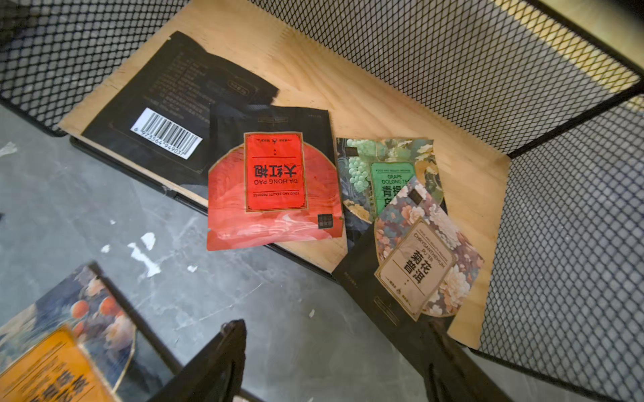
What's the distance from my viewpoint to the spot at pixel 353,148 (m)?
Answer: Measured from the camera, the spot at pixel 353,148 is 0.176 meters away.
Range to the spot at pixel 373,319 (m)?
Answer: The spot at pixel 373,319 is at a depth of 0.144 meters.
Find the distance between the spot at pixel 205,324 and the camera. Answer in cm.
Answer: The distance between the lens and the spot at pixel 205,324 is 12.9 centimeters.
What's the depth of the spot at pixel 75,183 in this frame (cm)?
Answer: The depth of the spot at pixel 75,183 is 13.3 centimeters.
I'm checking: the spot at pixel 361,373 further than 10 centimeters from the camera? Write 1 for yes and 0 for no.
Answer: 1
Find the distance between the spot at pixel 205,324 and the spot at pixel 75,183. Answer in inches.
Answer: The distance from the spot at pixel 205,324 to the spot at pixel 75,183 is 4.3 inches.
